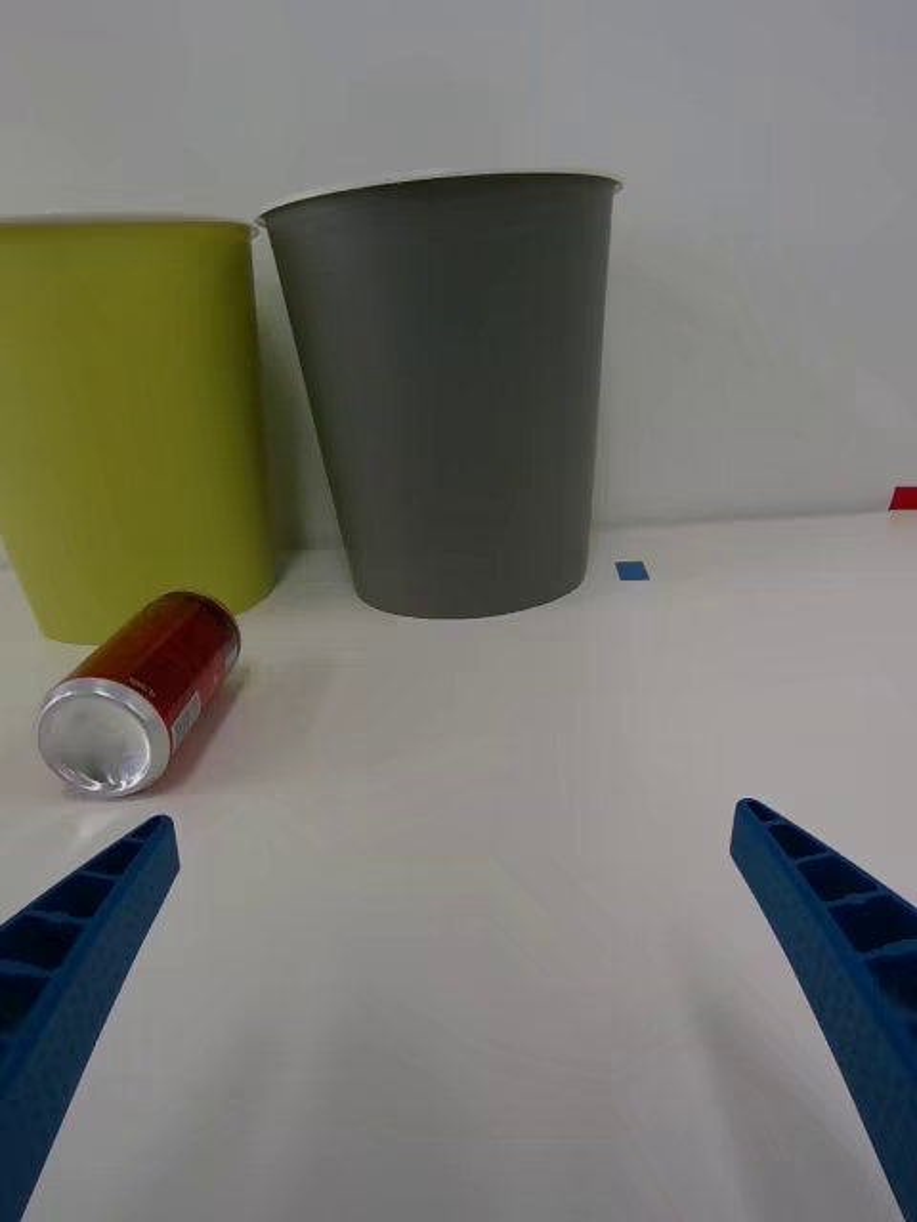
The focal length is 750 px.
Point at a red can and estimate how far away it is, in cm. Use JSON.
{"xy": [134, 701], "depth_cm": 27.7}
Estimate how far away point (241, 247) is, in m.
0.423
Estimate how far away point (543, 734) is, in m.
0.319
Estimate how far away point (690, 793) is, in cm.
27.1
